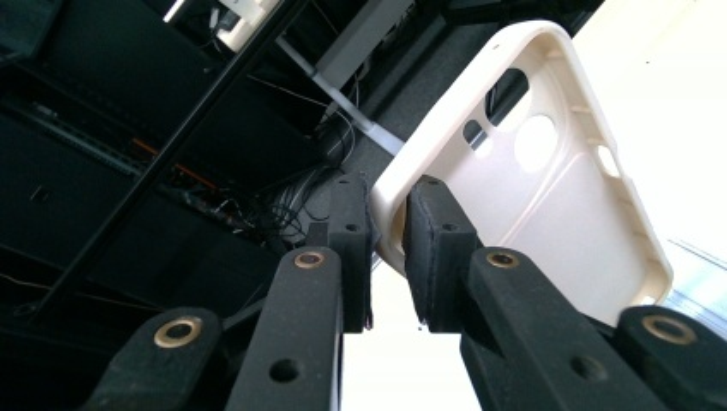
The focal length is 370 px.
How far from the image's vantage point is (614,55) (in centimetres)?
33.7

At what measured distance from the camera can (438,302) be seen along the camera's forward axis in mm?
84

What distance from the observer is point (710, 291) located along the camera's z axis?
0.203m

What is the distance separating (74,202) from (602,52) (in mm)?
1289

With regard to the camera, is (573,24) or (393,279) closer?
(393,279)

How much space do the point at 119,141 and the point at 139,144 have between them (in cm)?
7.2

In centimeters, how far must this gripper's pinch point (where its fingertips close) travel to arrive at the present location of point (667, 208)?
22.3

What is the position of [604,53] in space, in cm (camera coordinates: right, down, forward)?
(22.6, -14.2, 34.5)

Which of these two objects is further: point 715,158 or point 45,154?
point 45,154

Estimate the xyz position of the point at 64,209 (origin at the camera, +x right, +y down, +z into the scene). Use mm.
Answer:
(-853, 11, 1053)

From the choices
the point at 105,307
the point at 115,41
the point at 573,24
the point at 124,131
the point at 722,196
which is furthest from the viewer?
the point at 124,131

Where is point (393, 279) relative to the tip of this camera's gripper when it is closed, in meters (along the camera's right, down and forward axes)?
(0.021, 0.073, 0.266)

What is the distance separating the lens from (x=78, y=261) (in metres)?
0.853

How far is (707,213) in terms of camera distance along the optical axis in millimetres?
221

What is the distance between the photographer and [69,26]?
1.176 m

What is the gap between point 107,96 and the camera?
4.488ft

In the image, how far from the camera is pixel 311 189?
1.757 meters

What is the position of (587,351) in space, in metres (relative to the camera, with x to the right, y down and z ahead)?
(0.032, 0.021, 0.052)

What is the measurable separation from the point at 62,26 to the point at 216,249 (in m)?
0.861

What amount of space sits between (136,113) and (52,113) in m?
0.266

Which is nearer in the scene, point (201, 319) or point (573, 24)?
point (201, 319)

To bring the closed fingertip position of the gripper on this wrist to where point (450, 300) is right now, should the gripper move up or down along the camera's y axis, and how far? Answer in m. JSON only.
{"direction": "down", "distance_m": 0.019}

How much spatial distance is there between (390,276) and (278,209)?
1.539 m

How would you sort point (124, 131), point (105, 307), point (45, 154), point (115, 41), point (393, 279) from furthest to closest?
point (124, 131) → point (115, 41) → point (105, 307) → point (45, 154) → point (393, 279)

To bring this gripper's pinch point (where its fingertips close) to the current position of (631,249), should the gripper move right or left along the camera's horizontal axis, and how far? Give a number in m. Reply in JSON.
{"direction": "right", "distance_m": 0.120}

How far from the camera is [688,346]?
55 mm

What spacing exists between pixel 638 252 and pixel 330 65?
1.442 m
